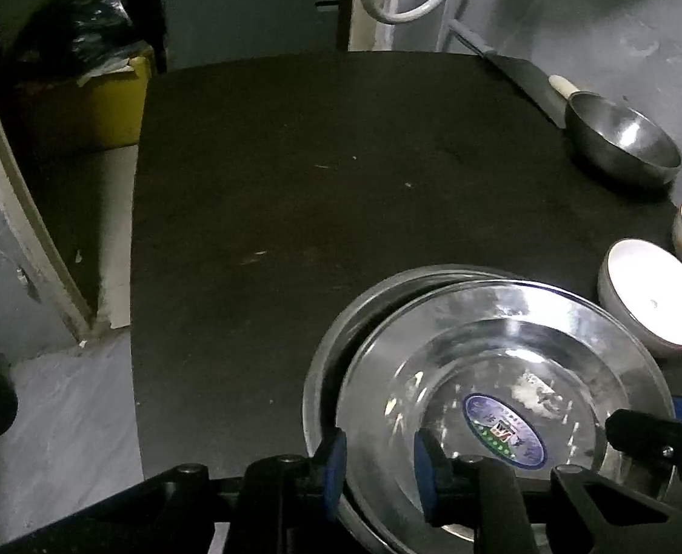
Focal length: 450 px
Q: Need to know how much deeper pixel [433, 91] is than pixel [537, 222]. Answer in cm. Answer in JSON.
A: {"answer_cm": 12}
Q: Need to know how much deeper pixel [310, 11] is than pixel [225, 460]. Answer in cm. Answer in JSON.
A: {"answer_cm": 81}
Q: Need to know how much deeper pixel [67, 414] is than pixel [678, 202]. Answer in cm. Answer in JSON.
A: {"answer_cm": 57}
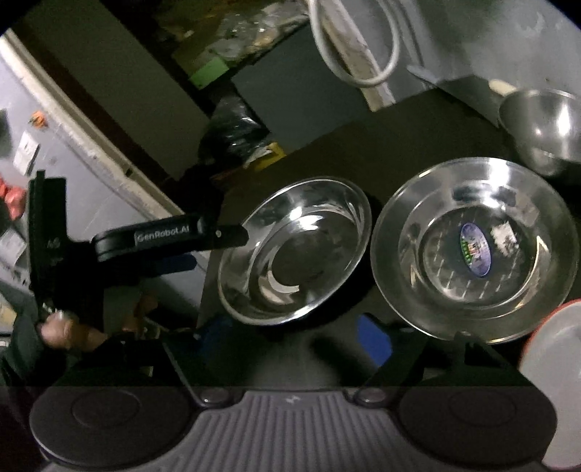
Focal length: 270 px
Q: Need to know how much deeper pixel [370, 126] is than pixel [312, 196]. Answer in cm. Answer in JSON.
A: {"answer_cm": 6}
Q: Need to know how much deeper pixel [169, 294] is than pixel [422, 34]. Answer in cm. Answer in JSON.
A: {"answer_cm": 73}
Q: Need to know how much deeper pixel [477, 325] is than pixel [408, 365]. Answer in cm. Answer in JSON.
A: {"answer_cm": 6}
